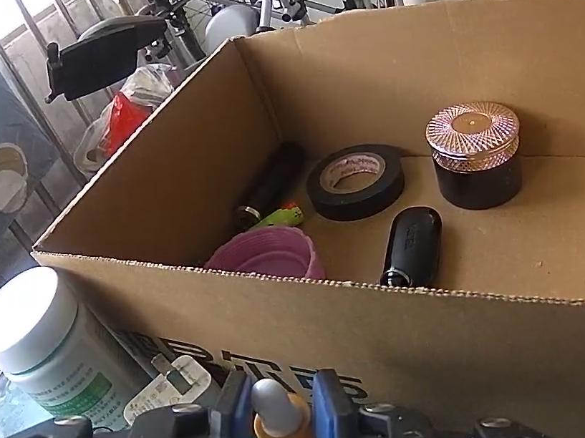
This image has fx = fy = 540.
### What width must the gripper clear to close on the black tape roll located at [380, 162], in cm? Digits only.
6.6

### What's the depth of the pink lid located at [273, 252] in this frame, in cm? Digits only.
33.5

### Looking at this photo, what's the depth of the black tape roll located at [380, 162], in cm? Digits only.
36.2

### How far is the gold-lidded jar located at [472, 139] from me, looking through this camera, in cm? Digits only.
29.4

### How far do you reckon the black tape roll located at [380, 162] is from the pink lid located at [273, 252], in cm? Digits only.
10.1

